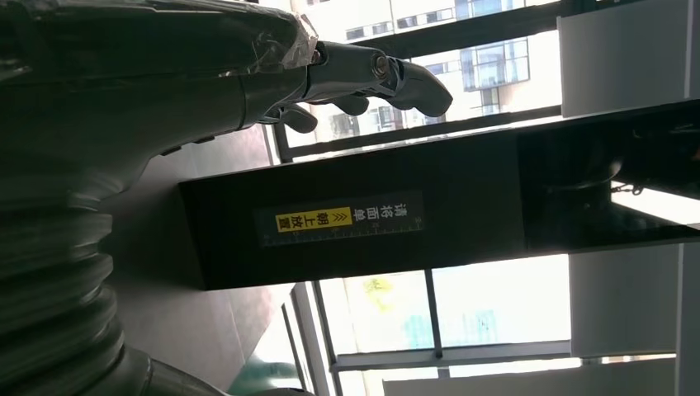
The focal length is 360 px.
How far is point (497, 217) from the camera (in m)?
0.35
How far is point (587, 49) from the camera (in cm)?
148.4
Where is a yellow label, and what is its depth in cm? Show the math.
Location: (327, 218)
Endpoints: (276, 224), (351, 215)
Apparent size = sqrt((351 - 276)^2 + (224 - 215)^2) = 76 px
Actual size: about 8.3 cm
Depth = focal length * actual size / apparent size = 360 * 8.3 / 76 = 39.3 cm
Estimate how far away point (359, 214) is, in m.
0.38
